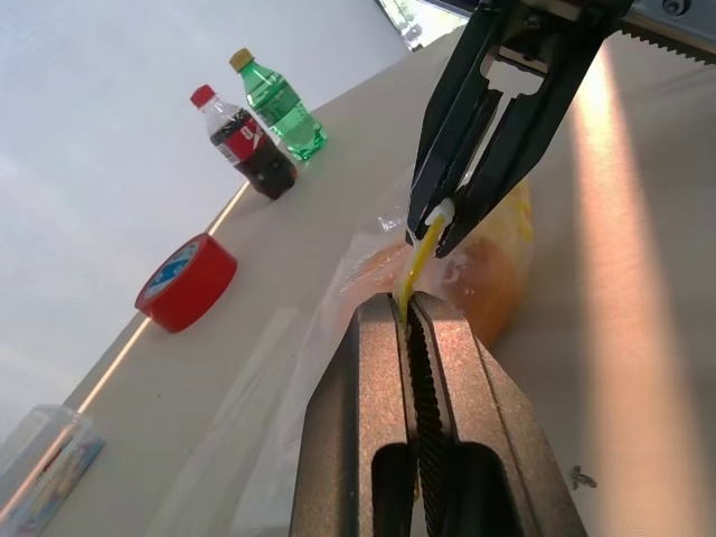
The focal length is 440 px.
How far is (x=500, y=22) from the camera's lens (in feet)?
0.445

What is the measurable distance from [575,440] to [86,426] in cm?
37.8

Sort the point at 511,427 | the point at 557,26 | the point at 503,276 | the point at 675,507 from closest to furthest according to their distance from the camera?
the point at 511,427 → the point at 675,507 → the point at 557,26 → the point at 503,276

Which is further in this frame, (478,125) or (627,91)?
(627,91)

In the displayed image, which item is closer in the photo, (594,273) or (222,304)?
(594,273)

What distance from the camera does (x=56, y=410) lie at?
1.236 ft

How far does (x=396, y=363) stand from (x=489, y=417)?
16 mm

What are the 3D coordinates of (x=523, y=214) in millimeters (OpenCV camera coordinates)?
(72, -25, 192)

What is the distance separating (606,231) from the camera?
0.617 ft

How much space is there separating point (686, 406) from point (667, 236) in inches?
2.84

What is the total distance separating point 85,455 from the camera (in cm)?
35.7

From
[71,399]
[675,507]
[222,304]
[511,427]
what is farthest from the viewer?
[71,399]

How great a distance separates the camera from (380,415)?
0.061 m

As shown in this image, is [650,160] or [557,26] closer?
[557,26]

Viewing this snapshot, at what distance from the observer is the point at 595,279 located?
175 millimetres

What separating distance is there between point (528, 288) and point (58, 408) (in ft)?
1.294

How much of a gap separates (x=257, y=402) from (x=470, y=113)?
0.208 metres

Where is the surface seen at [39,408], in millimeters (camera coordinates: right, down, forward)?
(-285, 123, 393)

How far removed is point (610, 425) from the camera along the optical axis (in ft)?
0.441

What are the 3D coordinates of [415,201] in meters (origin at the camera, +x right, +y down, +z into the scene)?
(0.020, -0.024, 0.152)

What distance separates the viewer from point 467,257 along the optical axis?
0.571 feet

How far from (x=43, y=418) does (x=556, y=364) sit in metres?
0.424

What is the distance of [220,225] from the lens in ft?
2.111
